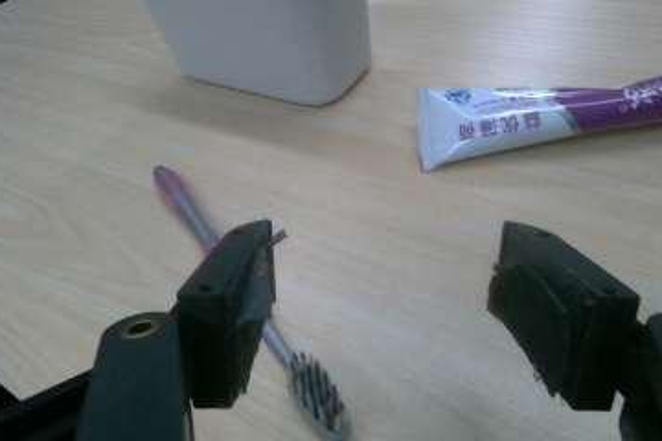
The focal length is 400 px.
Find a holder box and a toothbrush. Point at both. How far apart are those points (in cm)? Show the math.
Holder box: pixel (263, 46), depth ≈ 23.2 cm
Toothbrush: pixel (278, 344), depth ≈ 15.6 cm
Difference across the image ≈ 15.1 cm
Depth difference = 23.2 - 15.6 = 7.6 cm
Distance = √(difference across the image² + depth difference²) = √(15.1² + 7.6²) = 16.9 cm
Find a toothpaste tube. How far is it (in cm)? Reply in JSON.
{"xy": [576, 111], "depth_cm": 18.8}
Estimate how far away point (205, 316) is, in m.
0.066
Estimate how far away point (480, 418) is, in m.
0.132
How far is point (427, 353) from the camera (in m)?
0.148
